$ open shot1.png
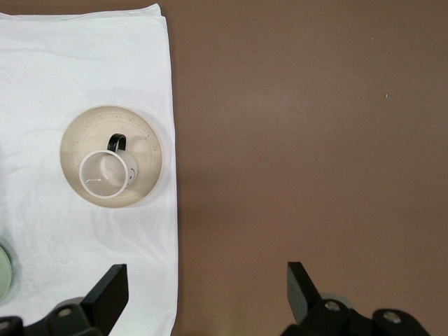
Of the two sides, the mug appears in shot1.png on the left.
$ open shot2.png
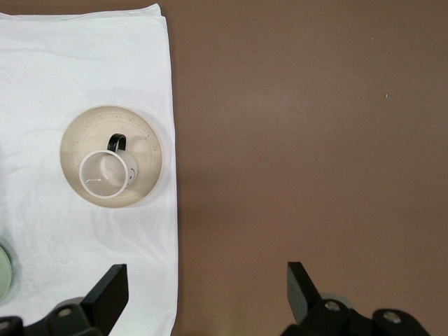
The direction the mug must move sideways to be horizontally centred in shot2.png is right.
